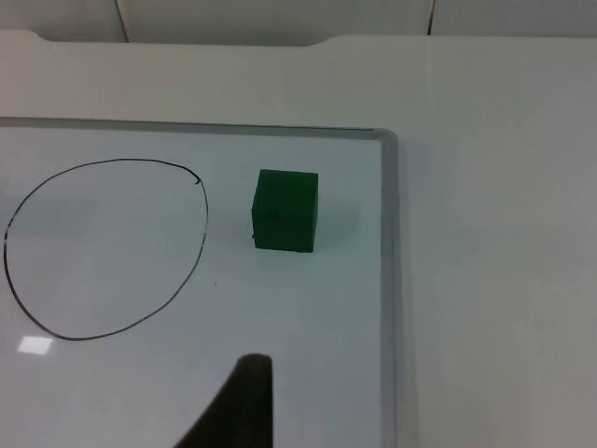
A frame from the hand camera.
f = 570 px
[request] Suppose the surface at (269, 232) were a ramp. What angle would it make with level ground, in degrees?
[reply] Approx. 87 degrees
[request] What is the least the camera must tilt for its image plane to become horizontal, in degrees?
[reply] Approx. 43 degrees
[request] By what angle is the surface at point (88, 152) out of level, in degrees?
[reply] Approx. 0 degrees
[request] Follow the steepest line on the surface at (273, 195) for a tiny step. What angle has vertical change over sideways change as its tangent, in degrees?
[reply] Approx. 2 degrees
